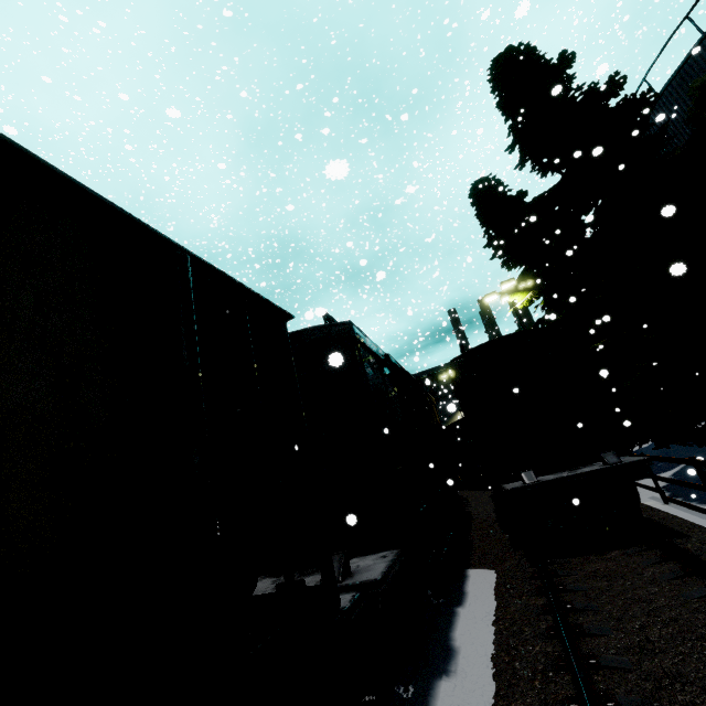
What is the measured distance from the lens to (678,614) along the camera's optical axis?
4.38 m

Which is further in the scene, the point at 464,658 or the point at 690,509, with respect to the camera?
the point at 690,509

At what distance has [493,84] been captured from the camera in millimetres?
14500

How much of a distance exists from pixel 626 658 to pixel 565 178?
13.2m

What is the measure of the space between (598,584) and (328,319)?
623cm

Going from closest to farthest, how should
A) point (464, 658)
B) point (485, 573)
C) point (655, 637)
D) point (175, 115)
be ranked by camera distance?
point (175, 115), point (655, 637), point (464, 658), point (485, 573)

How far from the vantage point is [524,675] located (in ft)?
13.2

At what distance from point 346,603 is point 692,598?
15.8ft

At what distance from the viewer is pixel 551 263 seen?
16.9m

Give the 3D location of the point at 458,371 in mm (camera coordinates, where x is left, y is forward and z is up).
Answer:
(-2954, 9898, -510)

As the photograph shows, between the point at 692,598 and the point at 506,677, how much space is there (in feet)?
9.05

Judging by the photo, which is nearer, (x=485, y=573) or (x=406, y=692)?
(x=406, y=692)

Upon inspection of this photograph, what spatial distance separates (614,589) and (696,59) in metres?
17.2

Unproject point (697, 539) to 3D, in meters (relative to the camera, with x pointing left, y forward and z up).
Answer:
(-6.35, 6.50, -3.44)

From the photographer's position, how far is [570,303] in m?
16.3

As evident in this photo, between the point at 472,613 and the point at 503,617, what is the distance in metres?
0.51

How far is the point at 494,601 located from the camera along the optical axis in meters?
6.20

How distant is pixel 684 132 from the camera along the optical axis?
13141 mm

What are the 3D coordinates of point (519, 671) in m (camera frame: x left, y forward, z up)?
(-1.95, 4.14, -3.73)

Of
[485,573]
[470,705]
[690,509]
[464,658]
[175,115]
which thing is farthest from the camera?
[690,509]

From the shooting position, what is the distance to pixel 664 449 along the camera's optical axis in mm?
15391

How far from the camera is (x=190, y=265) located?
272cm

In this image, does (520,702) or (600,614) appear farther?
(600,614)
